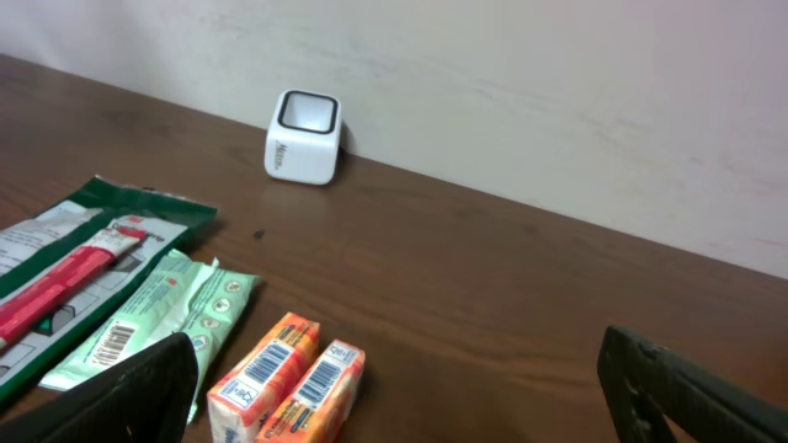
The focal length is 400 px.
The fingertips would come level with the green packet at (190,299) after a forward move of six inches.
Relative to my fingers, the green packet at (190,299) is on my left.
